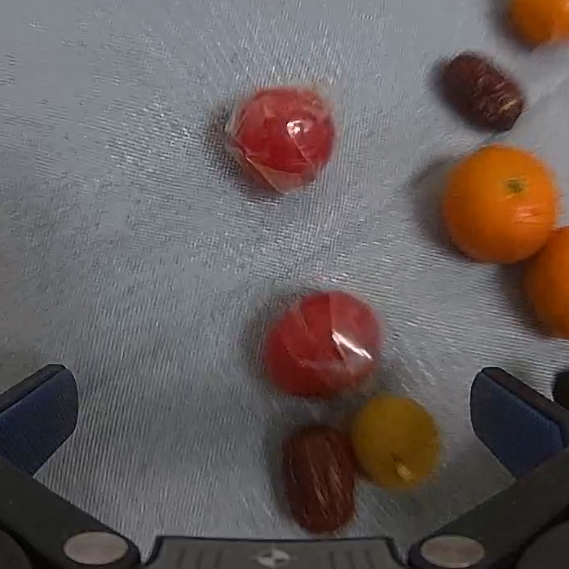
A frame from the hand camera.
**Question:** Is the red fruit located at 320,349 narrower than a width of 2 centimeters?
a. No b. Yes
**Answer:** a. No

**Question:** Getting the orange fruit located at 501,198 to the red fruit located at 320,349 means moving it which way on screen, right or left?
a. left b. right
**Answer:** a. left

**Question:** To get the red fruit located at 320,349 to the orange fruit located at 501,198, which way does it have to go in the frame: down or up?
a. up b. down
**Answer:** a. up

